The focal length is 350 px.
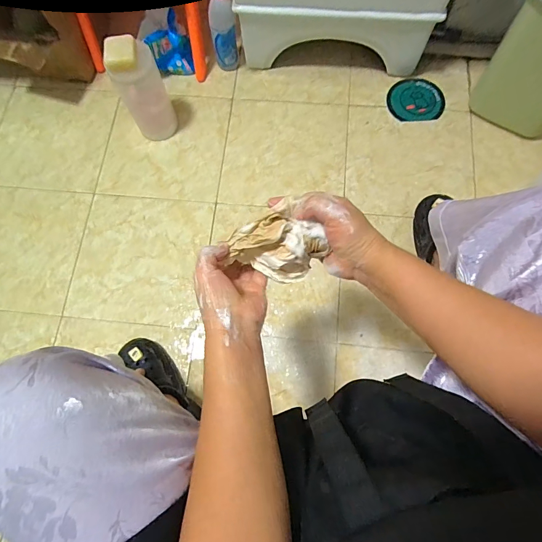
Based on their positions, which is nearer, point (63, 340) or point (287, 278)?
point (287, 278)

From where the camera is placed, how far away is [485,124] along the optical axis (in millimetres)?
907

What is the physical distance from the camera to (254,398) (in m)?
0.335

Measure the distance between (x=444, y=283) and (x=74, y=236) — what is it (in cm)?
83.1

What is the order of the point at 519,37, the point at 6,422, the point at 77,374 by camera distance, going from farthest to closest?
the point at 519,37, the point at 77,374, the point at 6,422

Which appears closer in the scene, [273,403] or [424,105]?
[273,403]

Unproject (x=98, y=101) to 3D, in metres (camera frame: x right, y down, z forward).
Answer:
(-0.463, -0.453, 0.949)

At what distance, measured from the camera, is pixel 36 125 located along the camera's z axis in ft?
3.061

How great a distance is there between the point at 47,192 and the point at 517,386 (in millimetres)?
999

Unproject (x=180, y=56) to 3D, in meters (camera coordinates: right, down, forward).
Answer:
(-0.235, -0.557, 0.921)

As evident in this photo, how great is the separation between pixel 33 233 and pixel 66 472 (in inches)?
30.25

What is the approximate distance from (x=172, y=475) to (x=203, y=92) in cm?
91.9

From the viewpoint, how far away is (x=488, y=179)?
89.1 centimetres

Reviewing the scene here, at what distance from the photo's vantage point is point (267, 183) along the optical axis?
2.910ft

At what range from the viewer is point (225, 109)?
0.935 meters

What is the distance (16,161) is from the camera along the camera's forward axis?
90.7cm

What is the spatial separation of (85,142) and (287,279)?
31.45 inches

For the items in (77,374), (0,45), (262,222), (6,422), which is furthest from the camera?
(0,45)

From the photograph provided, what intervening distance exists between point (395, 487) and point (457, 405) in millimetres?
114

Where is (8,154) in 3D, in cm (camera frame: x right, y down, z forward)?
(-67.7, -30.2, 91.4)

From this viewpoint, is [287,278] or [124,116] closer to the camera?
[287,278]

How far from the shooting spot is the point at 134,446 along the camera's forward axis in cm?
29.0

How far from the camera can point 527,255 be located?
32.3cm
